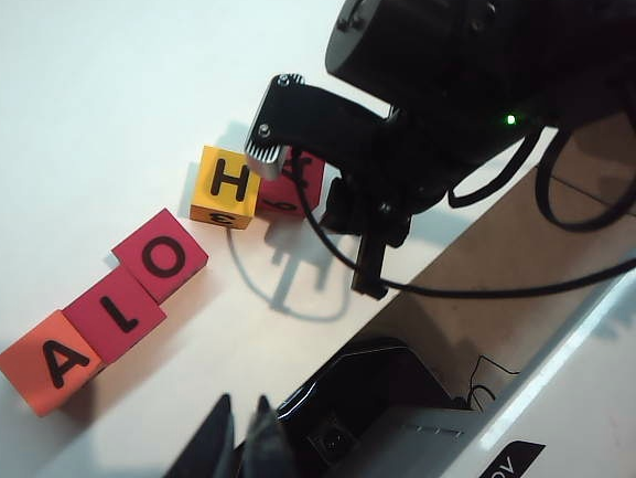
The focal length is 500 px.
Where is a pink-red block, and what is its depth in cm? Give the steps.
Location: (159, 254)
Edges: (138, 228), (184, 282)
Apparent size = sqrt((184 - 138)^2 + (282 - 228)^2) = 71 px
Actual size ≈ 5.3 cm
Depth = focal length * actual size / apparent size = 500 * 5.3 / 71 = 37.3 cm
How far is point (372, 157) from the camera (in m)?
0.316
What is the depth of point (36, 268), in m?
0.403
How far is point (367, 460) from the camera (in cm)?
93.2
